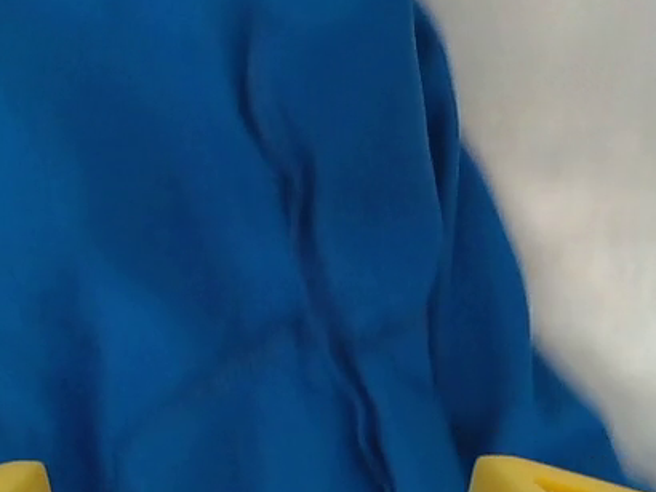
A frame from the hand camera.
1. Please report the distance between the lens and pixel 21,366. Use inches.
8.3 inches
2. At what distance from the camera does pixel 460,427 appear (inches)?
7.7 inches
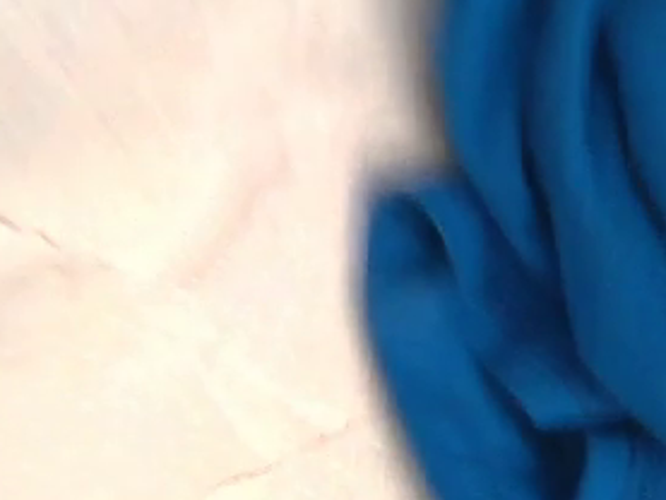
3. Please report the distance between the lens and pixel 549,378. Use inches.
9.0 inches
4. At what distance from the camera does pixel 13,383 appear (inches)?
7.3 inches
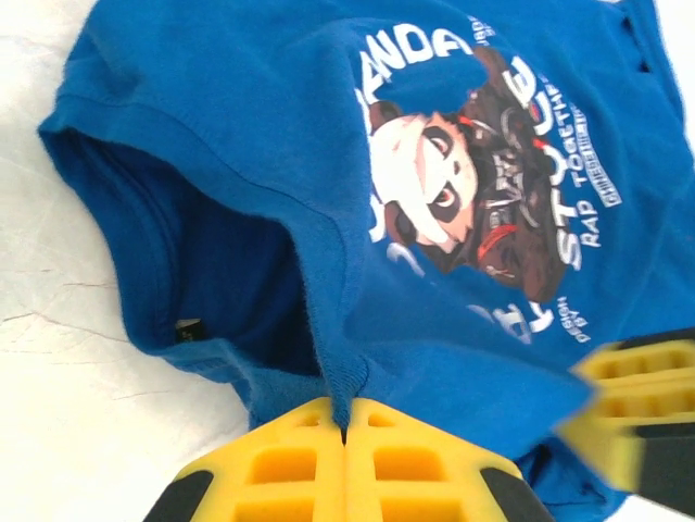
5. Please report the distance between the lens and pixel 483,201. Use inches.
10.5 inches
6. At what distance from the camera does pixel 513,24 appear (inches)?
12.9 inches
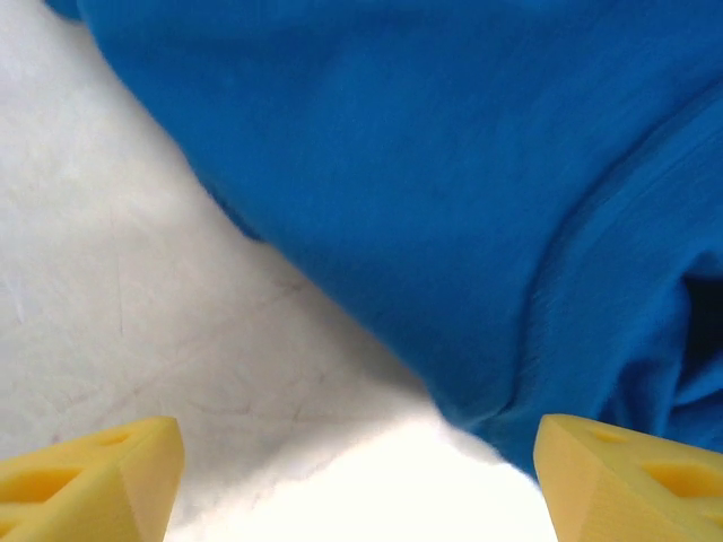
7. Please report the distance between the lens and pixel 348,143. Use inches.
4.7 inches
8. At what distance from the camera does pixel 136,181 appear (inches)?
5.0 inches
